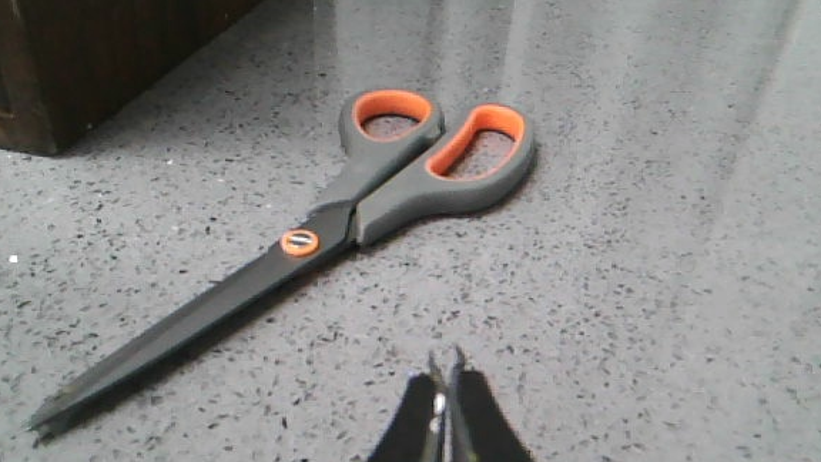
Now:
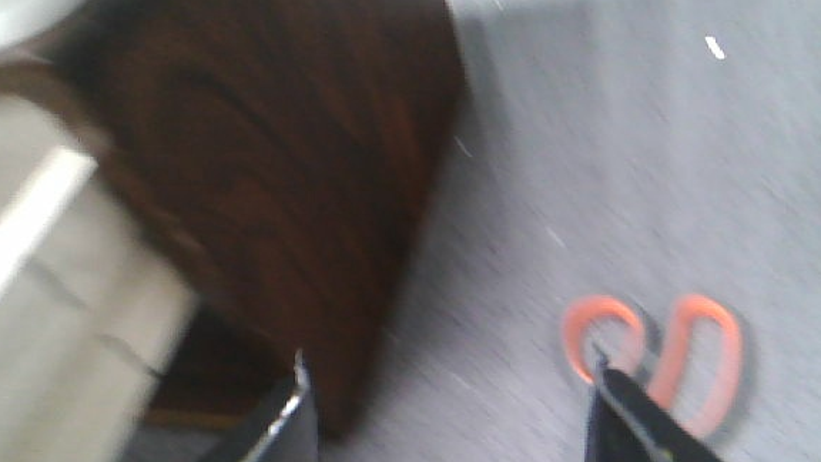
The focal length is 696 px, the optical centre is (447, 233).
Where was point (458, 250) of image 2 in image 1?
[254, 51]
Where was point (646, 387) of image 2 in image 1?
[422, 158]
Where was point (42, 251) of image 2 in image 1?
out of view
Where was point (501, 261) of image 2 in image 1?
[298, 65]
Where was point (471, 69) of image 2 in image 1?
out of view
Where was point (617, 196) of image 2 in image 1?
[433, 46]
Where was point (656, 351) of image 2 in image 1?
[440, 137]
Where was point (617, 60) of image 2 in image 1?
out of view
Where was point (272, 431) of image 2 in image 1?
on the gripper
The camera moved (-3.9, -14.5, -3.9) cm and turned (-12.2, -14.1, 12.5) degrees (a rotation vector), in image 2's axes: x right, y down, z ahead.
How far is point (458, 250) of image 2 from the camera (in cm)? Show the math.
In image 1: (254, 51)
Lens distortion: small
Corrected for the turn = (254, 51) rotated by (12.2, 14.1, -12.5) degrees = (370, -76)
Shift in y = -76 - 250 = -326 px
Pixels from centre = -76 - 233 = -309 px
Depth = (focal length * move down - pixels from centre * move ahead) / shift = (696 * (-14.5) - (-309) * (-3.9)) / (-326) = (-10092 - 1205.1) / (-326) = -11297.1 / (-326) = 34.7 cm
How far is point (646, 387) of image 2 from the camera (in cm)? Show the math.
In image 1: (422, 158)
Lens distortion: small
Corrected for the turn = (422, 158) rotated by (12.2, 14.1, -12.5) degrees = (564, -12)
Shift in y = -12 - 387 = -399 px
Pixels from centre = -12 - 233 = -245 px
Depth = (focal length * move down - pixels from centre * move ahead) / shift = (696 * (-14.5) - (-245) * (-3.9)) / (-399) = (-10092 - 955.5) / (-399) = -11047.5 / (-399) = 27.7 cm
